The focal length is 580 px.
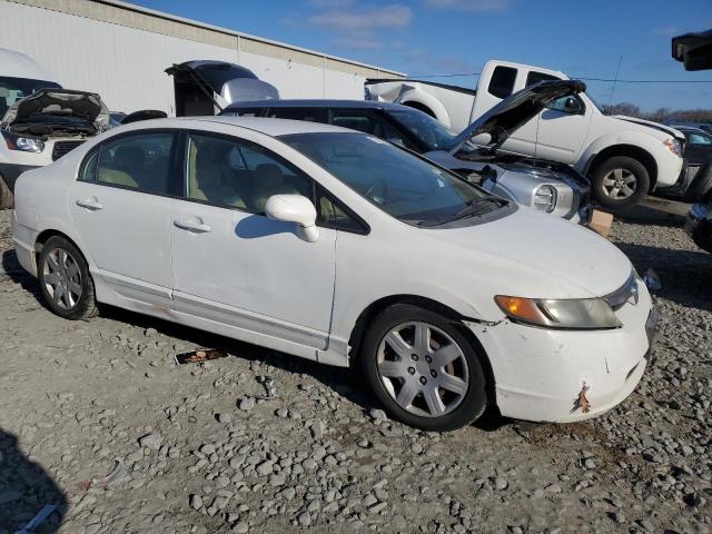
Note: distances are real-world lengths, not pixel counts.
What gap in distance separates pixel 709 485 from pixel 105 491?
2713 millimetres

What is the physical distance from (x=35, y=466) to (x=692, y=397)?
11.9ft

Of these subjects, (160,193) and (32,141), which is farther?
(32,141)

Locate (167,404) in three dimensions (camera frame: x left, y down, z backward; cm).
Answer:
(106, 77, -325)

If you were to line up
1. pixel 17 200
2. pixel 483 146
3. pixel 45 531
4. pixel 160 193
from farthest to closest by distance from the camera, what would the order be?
pixel 483 146 > pixel 17 200 > pixel 160 193 > pixel 45 531

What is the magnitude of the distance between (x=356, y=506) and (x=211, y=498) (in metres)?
0.63

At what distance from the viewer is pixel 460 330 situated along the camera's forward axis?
2783 mm

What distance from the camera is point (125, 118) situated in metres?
13.2

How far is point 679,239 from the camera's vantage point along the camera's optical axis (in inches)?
331

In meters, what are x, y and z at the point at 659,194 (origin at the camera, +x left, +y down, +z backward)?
(-4.79, -1.15, -9.14)

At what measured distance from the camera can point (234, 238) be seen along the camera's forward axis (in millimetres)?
3328

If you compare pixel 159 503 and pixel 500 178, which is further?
pixel 500 178

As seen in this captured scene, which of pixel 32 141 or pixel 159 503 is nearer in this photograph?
pixel 159 503

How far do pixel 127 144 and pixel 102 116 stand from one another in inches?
261

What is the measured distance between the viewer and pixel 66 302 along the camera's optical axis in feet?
14.1

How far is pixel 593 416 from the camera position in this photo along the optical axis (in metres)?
2.78

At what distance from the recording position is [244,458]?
2773 millimetres

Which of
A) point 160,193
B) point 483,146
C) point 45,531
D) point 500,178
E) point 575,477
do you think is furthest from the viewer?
point 483,146

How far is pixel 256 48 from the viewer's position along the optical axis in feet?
90.3

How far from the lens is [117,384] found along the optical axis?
3.45 meters

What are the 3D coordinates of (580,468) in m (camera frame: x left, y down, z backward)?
(-1.07, 0.96, -2.76)

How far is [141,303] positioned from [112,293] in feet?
0.95

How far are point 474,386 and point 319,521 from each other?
0.96 metres
